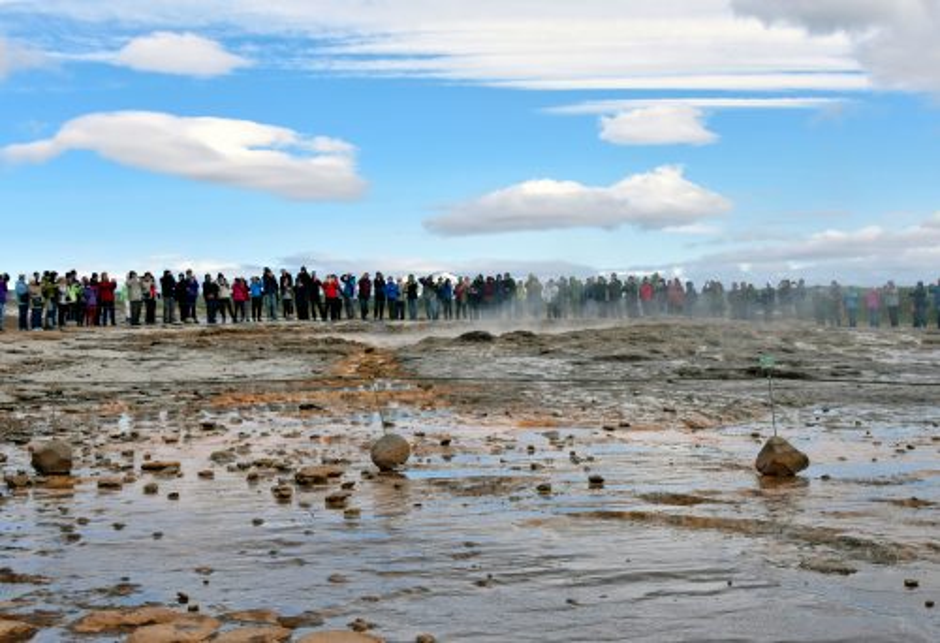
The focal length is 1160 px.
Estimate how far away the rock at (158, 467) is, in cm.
1059.4
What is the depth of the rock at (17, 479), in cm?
975.0
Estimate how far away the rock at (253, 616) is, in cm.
565.2
